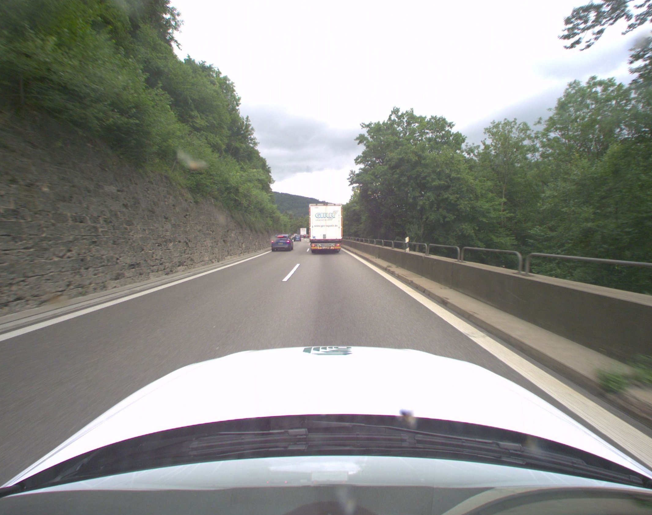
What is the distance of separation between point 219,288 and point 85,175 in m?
4.93

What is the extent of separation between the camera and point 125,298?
7.48m

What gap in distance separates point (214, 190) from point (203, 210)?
1449 mm

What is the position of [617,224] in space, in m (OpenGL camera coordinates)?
(10.82, 1.23, -11.03)

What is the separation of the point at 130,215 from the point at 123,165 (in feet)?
5.84

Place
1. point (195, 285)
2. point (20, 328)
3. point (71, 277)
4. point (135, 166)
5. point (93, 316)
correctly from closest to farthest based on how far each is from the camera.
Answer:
point (20, 328)
point (93, 316)
point (71, 277)
point (195, 285)
point (135, 166)

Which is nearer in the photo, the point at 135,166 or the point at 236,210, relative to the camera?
the point at 135,166

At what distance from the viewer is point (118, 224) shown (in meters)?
9.19

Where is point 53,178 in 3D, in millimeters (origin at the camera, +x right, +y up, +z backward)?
(-6745, 1945, -7138)

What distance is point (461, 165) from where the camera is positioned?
996 inches

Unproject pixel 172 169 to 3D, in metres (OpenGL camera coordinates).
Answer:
(-7.46, 4.21, -13.98)

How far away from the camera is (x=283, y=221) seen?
5776 centimetres

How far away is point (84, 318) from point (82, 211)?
374 centimetres

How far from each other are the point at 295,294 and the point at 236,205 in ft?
59.7

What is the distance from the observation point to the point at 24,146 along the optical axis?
660cm

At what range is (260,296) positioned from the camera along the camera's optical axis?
299 inches

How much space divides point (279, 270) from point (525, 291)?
387 inches

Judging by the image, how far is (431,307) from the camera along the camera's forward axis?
629 cm

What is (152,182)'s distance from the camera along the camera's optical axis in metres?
11.6

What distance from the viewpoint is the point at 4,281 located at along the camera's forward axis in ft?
18.6

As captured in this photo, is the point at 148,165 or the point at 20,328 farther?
the point at 148,165

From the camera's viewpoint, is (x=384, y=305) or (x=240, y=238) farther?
(x=240, y=238)

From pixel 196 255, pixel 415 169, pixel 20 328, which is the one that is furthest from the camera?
pixel 415 169
